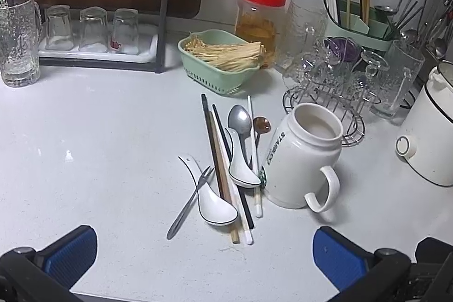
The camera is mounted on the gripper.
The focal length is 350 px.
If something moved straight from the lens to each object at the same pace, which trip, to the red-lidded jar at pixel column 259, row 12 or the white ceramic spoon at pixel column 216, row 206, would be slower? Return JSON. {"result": "the red-lidded jar"}
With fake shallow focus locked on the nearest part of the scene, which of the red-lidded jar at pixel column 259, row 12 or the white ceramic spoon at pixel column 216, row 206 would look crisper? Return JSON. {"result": "the white ceramic spoon"}
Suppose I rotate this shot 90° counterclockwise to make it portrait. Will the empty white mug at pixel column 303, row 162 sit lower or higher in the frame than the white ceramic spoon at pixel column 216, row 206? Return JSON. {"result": "higher"}
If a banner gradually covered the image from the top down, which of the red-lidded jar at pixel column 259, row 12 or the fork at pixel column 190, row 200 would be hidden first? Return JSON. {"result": "the red-lidded jar"}
